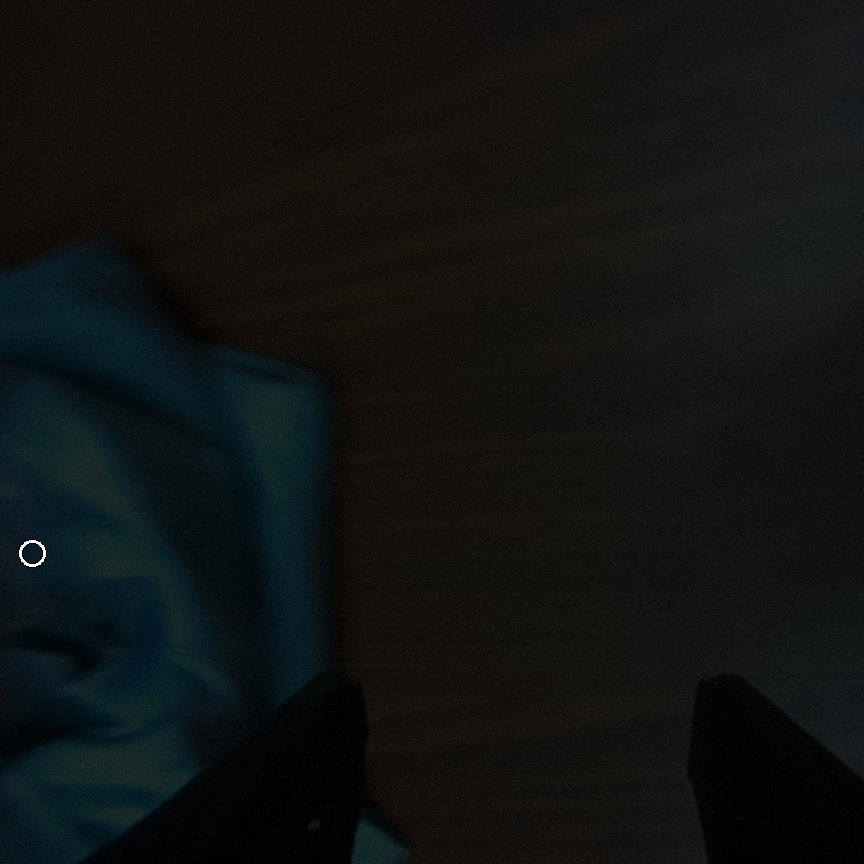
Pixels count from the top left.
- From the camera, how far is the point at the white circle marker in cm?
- 26.4 cm
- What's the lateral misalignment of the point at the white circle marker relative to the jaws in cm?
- 16.9 cm to the left
